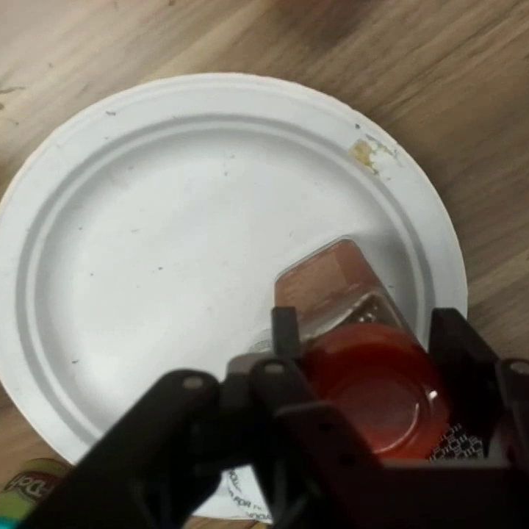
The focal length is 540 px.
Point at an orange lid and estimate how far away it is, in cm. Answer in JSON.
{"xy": [372, 373], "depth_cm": 14.8}
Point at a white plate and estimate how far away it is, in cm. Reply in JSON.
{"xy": [215, 171], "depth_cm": 23.6}
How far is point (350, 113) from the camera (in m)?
0.211
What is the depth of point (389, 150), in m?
0.217
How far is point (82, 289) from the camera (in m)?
0.257
